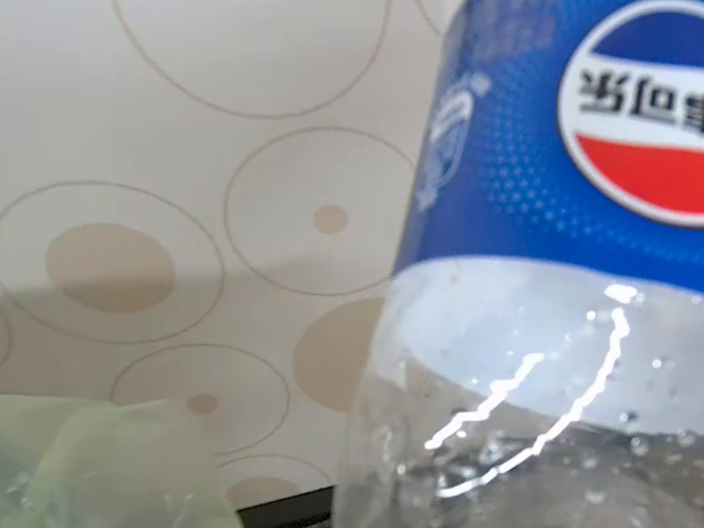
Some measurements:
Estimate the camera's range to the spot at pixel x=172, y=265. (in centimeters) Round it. 39 centimeters
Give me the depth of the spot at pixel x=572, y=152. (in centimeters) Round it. 7 centimeters
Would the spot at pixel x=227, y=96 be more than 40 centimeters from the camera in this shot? no
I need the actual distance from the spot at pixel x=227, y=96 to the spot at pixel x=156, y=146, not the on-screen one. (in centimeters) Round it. 4 centimeters
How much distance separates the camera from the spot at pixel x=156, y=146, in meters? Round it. 0.35 meters
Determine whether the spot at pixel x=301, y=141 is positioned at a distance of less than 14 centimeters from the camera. no
